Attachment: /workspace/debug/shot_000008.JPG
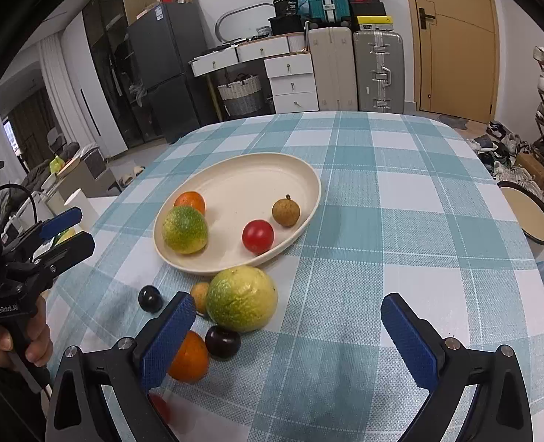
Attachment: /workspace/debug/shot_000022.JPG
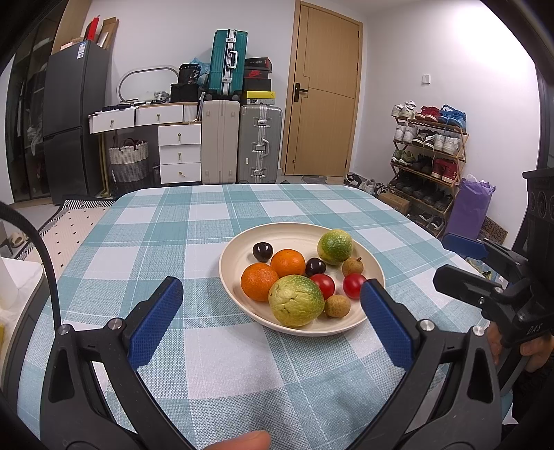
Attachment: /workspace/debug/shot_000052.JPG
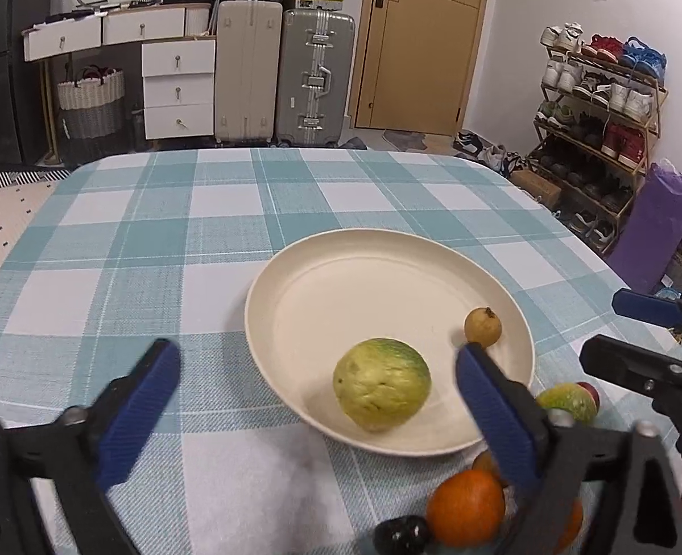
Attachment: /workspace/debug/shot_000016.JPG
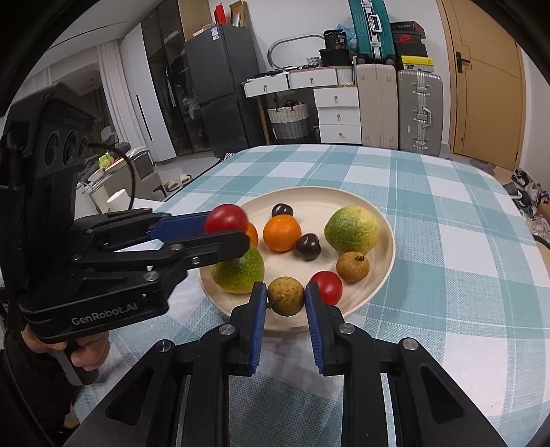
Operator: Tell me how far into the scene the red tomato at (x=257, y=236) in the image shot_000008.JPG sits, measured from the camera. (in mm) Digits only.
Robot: 207
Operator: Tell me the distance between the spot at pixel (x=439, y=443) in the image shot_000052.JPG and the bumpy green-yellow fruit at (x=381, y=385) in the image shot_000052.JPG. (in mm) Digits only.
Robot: 66
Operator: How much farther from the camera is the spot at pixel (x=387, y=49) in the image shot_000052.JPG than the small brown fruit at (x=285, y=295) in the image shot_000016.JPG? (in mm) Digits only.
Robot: 1930
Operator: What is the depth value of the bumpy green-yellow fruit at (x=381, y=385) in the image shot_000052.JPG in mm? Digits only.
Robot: 179
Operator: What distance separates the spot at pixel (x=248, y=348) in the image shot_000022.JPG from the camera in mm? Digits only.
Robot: 186
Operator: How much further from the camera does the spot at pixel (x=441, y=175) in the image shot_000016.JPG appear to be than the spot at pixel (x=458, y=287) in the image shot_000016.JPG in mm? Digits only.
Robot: 170
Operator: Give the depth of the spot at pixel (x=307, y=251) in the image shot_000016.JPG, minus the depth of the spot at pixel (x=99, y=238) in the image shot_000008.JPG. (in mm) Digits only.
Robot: -120
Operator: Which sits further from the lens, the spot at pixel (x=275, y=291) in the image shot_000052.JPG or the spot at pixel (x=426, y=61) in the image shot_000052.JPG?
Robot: spot at pixel (x=426, y=61) in the image shot_000052.JPG
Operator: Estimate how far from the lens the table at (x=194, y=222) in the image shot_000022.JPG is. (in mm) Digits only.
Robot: 410
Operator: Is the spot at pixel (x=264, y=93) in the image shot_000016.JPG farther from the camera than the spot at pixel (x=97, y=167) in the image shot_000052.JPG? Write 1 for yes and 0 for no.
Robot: 1
